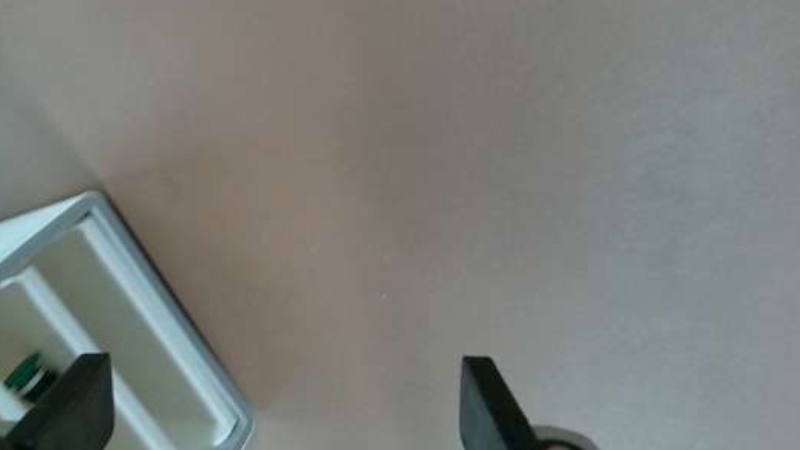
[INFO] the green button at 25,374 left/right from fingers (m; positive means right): -0.248
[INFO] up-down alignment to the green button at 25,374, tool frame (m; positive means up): -0.148
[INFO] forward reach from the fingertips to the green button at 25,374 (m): 0.329
